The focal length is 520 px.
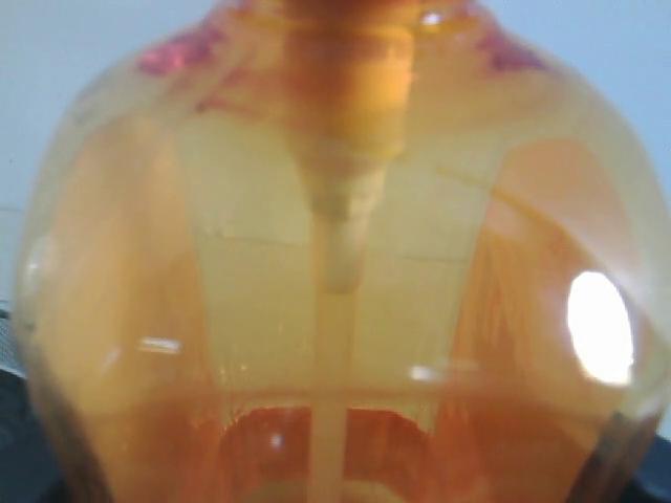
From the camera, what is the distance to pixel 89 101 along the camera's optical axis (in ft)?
1.246

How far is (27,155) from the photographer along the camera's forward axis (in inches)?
16.59

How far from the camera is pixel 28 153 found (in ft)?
1.380

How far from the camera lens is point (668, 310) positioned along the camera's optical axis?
13.12 inches

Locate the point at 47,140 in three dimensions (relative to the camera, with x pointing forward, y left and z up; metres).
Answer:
(0.411, 0.226, 0.069)

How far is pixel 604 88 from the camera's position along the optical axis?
332 mm

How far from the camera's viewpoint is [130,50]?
36.7 cm

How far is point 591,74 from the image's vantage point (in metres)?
0.329

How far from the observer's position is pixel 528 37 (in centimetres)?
32.4

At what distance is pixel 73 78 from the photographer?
0.381m
